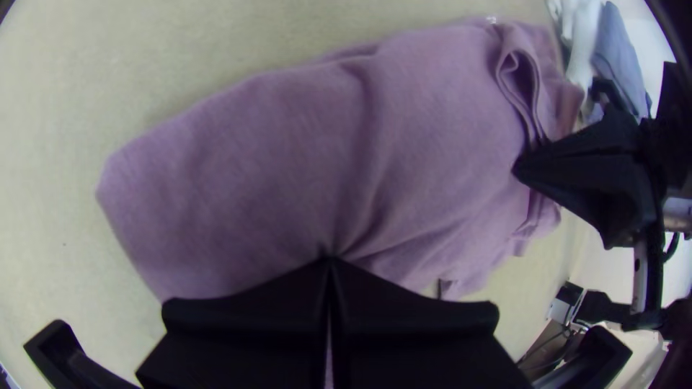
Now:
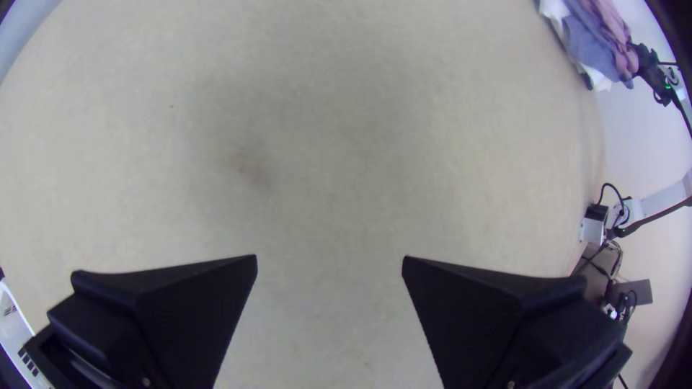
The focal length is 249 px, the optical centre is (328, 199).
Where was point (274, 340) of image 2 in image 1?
out of view
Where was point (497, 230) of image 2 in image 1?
hidden
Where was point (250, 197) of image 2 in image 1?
hidden
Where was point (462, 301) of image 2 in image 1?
on the gripper
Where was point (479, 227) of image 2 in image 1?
hidden
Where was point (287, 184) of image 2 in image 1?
hidden
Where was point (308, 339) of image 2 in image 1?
out of view
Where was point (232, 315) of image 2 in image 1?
on the gripper
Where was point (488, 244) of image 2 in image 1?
hidden
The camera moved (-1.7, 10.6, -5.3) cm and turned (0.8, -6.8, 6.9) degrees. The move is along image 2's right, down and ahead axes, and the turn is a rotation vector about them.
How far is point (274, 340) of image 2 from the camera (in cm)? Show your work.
In image 1: out of view, so can't triangulate
Depth by eye ≈ 18.0 cm
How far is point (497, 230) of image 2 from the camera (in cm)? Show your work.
In image 1: hidden, so can't triangulate
Depth by eye ≈ 22.1 cm
